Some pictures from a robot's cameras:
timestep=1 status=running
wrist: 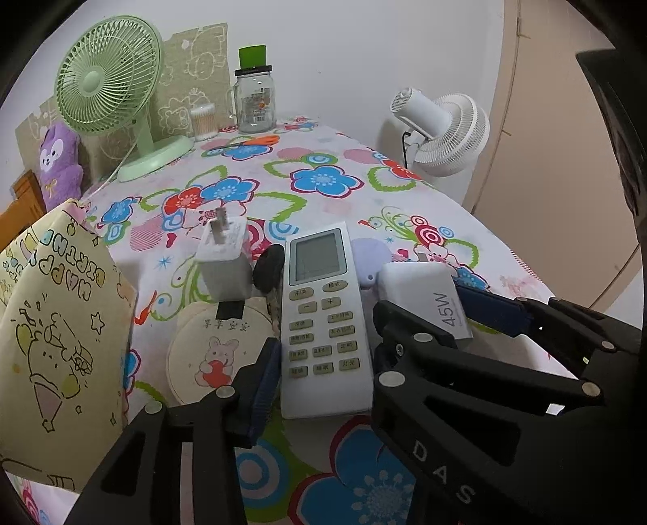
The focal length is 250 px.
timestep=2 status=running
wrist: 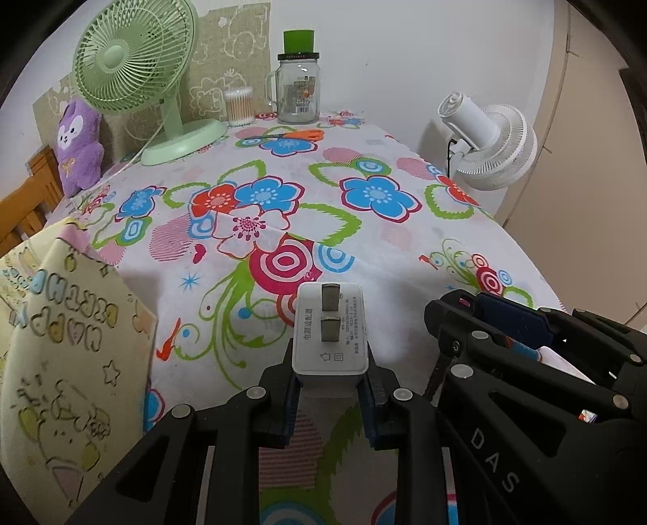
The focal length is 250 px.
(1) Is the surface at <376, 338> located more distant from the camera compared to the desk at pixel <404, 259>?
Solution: No.
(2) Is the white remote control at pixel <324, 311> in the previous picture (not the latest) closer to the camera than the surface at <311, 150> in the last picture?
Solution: Yes.
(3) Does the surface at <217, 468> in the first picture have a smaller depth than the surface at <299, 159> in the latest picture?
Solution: Yes.
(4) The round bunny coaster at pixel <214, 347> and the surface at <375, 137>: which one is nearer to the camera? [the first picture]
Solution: round bunny coaster at pixel <214, 347>
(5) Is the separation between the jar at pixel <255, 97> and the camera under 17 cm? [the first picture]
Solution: No.
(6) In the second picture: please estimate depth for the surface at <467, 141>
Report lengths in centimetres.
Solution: 49.3
